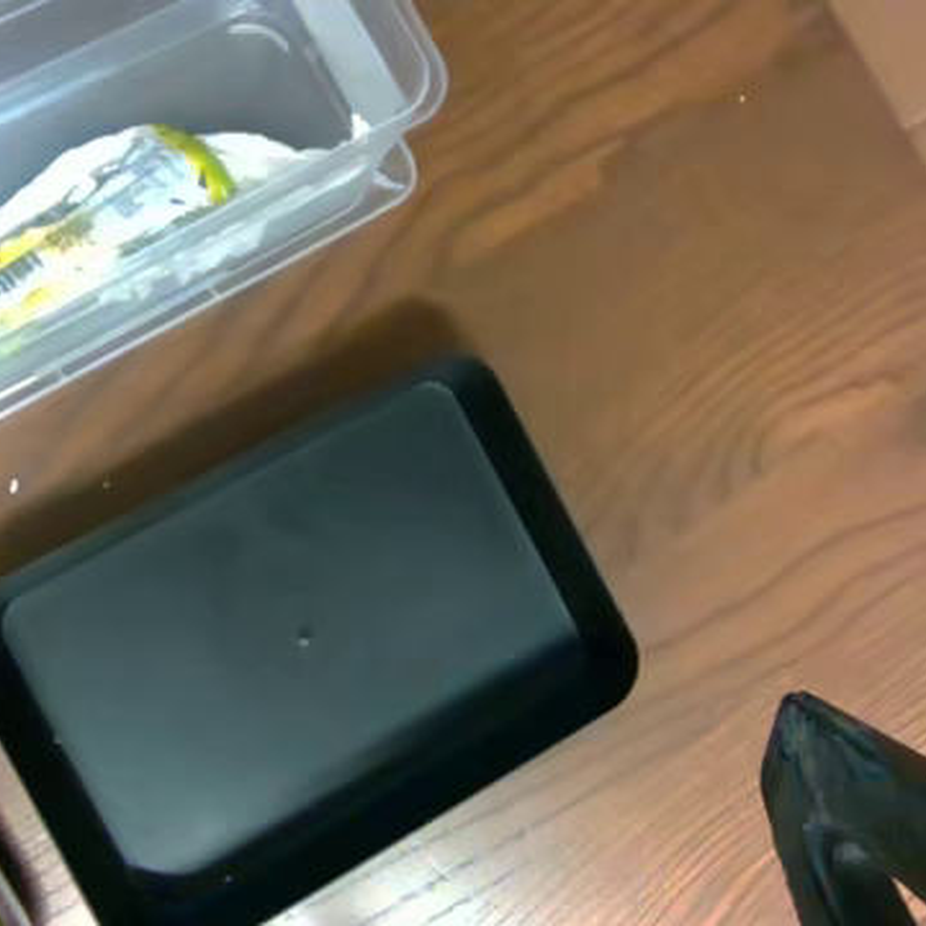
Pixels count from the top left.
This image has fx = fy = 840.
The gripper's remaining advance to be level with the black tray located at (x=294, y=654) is 25.8 centimetres.
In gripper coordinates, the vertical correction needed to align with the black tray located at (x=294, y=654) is 18.4 centimetres down.
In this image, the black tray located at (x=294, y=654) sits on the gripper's left.
